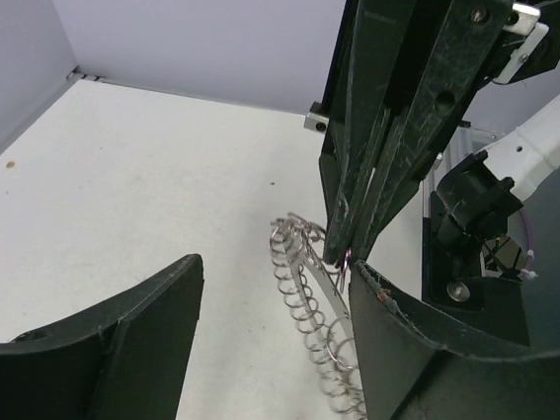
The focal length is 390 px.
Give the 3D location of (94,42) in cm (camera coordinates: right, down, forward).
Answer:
(-37.7, -33.9, 79.9)

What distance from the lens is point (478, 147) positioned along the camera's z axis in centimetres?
70.5

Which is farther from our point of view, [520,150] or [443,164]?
[443,164]

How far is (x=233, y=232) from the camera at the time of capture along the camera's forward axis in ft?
1.845

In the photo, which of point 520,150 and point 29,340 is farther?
point 520,150

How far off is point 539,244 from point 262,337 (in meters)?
0.434

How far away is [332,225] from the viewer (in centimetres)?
16.6

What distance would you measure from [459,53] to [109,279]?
487mm

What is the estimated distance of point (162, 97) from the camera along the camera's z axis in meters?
0.772

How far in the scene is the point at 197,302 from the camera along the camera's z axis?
142 millimetres

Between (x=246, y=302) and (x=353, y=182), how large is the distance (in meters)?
0.361

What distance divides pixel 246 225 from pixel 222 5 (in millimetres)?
400

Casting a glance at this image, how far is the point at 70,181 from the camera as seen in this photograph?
0.619 meters

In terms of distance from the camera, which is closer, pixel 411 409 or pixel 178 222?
pixel 411 409

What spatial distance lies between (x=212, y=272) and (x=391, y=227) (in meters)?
0.268

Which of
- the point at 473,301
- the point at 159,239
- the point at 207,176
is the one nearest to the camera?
the point at 473,301

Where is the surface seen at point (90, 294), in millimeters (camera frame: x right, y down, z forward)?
(-241, 107, 493)

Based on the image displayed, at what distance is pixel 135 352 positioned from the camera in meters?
0.086

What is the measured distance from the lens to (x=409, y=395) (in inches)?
2.84

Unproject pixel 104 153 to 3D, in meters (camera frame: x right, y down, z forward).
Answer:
(-0.297, -0.095, 0.662)

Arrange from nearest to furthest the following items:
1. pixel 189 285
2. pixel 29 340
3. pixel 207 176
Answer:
pixel 29 340 < pixel 189 285 < pixel 207 176

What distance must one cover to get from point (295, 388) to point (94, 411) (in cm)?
39.6

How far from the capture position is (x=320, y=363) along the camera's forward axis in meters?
0.444
